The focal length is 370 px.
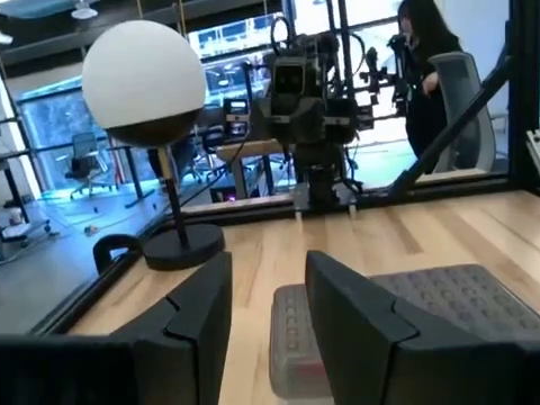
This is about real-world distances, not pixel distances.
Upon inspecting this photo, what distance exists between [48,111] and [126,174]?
1.284 m

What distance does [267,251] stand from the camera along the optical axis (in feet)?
1.997

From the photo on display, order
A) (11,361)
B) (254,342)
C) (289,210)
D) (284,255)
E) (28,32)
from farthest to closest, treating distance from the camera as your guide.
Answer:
(28,32) > (289,210) > (284,255) > (254,342) > (11,361)

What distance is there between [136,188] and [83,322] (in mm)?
4020

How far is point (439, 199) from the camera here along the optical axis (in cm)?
70.5

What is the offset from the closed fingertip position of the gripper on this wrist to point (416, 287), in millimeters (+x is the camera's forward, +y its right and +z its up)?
(227, 130, -56)

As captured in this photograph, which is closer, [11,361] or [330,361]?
[11,361]

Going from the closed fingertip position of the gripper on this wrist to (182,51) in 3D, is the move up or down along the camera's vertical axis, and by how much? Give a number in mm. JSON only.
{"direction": "up", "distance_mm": 230}

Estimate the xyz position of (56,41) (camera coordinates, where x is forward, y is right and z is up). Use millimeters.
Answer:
(4170, -2573, 1952)

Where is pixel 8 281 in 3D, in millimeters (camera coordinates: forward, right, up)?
(2750, -2121, -643)

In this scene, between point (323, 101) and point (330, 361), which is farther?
point (323, 101)

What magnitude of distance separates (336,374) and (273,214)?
0.666 meters

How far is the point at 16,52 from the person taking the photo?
421.3 cm

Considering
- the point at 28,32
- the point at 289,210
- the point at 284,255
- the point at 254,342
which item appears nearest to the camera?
the point at 254,342

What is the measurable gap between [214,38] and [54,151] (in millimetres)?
2486

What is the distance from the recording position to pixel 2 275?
290.2 cm

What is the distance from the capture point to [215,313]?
0.073 m

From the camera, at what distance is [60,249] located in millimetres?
3293

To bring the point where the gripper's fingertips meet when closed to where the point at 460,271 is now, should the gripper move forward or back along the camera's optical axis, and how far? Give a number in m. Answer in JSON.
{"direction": "forward", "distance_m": 0.239}

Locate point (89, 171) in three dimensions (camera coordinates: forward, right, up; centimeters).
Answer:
(443.3, -229.3, 39.4)

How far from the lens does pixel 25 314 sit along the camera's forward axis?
7.198 ft

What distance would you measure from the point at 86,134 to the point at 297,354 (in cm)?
480.9

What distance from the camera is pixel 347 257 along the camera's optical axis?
1.796 ft

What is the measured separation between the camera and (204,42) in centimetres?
404.0

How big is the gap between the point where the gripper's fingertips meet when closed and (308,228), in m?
0.567

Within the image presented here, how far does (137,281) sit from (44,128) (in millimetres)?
4830

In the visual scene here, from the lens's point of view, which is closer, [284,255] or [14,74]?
[284,255]
